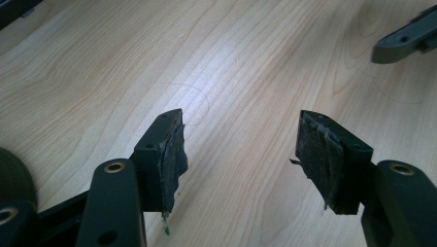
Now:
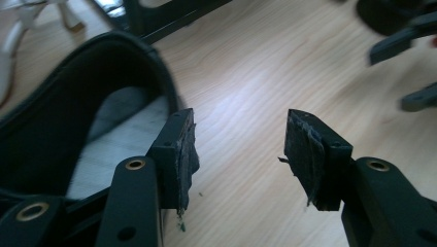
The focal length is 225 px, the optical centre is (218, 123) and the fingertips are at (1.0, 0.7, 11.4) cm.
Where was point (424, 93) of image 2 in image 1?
[410, 30]
